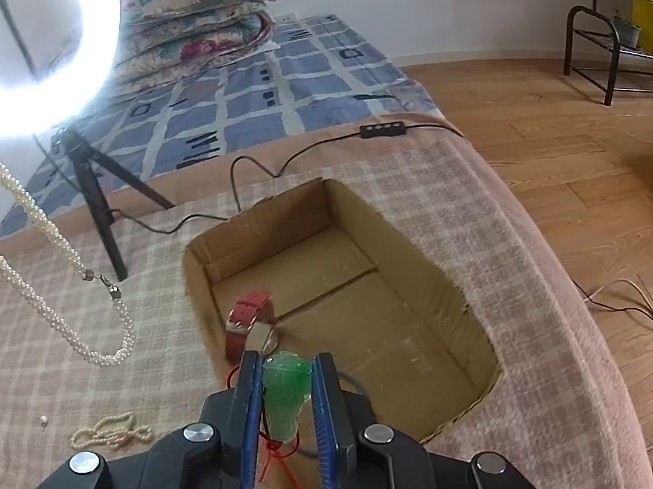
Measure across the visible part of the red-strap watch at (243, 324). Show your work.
True span: about 5.6 cm
Edge pixels: (225, 345), (271, 296)
Apparent span = sqrt((271 - 225)^2 + (345 - 296)^2) = 67 px
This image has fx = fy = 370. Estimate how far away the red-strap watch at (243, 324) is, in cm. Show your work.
Distance = focal length * true span / apparent span = 370 * 5.6 / 67 = 30.9 cm
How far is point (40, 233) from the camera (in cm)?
58.3
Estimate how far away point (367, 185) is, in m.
0.448
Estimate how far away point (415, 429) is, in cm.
24.2
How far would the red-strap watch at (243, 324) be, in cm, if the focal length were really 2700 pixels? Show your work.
Distance = focal length * true span / apparent span = 2700 * 5.6 / 67 = 225.7 cm
